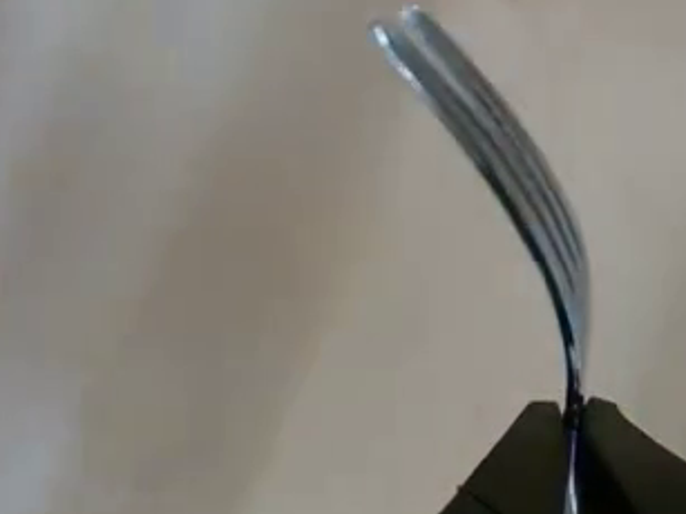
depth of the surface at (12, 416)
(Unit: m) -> ~0.185 meters.
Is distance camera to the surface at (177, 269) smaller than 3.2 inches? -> No.
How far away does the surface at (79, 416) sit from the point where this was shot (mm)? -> ~189 millimeters.
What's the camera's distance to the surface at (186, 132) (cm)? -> ~19.0 centimeters.
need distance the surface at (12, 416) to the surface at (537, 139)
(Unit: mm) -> ~159 millimeters.
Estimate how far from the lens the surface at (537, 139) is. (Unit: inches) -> ~8.6 inches.
